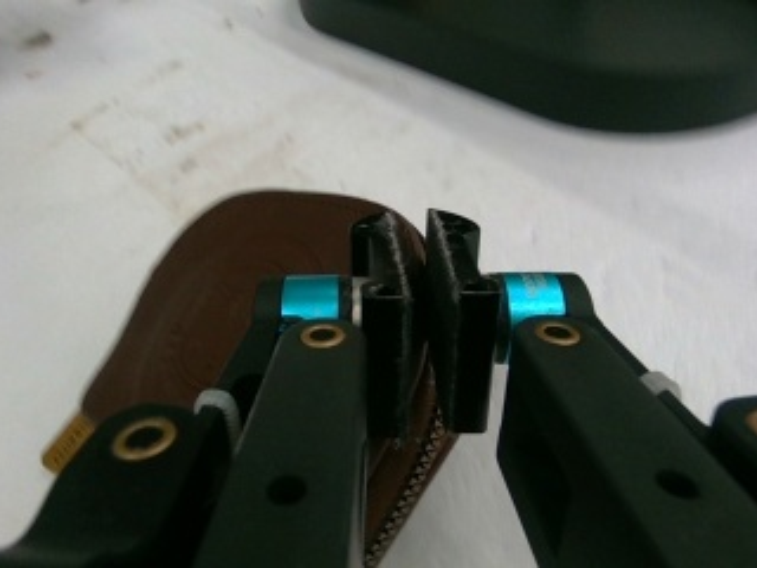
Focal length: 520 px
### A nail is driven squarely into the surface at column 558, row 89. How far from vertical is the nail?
approximately 89 deg

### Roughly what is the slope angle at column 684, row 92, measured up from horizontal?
approximately 89 deg

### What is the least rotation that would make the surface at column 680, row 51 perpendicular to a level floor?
approximately 88 deg

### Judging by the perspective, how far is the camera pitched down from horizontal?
approximately 52 deg

